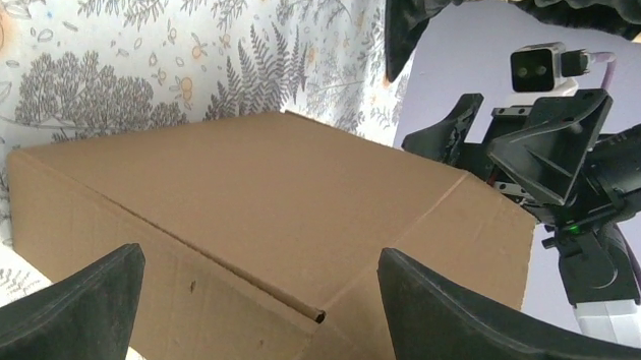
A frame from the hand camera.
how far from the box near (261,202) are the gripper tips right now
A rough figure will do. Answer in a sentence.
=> The distance from the fingertips to the box near (261,202) is 0.06 meters.
